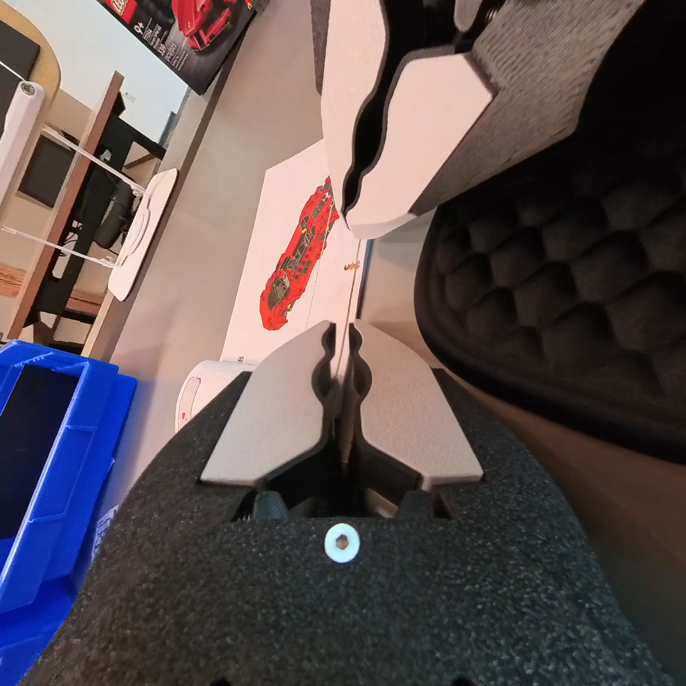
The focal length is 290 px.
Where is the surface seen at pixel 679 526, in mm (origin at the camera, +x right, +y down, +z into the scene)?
(85, 46, 72)

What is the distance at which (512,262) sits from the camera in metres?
0.095

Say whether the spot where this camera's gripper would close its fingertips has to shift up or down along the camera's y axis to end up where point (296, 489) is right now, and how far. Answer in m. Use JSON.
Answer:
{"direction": "down", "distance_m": 0.044}

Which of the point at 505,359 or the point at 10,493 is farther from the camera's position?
the point at 10,493

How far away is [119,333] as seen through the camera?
1.398 feet

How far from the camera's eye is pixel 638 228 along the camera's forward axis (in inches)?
3.05

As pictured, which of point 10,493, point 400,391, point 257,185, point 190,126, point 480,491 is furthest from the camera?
point 190,126

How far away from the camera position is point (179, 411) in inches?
7.91

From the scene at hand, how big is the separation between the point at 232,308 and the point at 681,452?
0.248m

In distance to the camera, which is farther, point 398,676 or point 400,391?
point 400,391

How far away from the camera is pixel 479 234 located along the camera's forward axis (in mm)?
104

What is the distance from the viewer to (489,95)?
0.218 ft

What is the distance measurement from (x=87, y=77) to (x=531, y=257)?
196.74 inches

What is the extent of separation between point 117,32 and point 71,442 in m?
5.007

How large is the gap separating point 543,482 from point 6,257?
430.8cm

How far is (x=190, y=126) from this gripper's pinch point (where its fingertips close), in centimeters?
54.4

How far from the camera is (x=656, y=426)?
0.226 feet

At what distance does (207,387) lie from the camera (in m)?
0.189

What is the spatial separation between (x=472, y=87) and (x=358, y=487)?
0.462 feet

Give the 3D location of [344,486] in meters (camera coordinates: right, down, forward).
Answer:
(0.001, 0.066, 0.132)

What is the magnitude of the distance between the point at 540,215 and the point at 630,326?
43mm

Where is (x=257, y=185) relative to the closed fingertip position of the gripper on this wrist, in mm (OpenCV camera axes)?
(-79, -137, 122)

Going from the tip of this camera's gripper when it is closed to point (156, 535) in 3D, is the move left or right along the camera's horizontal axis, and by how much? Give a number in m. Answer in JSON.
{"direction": "left", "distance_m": 0.035}

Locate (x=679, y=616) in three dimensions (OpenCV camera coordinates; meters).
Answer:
(0.081, 0.066, 0.069)

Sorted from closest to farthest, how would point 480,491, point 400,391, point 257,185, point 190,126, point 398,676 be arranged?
1. point 398,676
2. point 480,491
3. point 400,391
4. point 257,185
5. point 190,126

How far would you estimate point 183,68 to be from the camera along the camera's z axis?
0.442 m

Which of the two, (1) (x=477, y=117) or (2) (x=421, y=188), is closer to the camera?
(1) (x=477, y=117)
